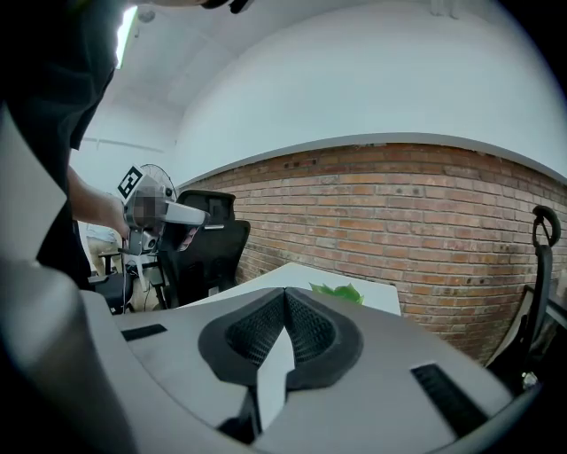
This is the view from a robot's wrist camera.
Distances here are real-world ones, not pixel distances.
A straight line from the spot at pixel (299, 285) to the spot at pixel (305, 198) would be 0.49 meters long.
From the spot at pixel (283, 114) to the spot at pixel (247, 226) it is 0.75 meters.
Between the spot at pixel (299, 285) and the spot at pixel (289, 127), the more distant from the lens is the spot at pixel (289, 127).
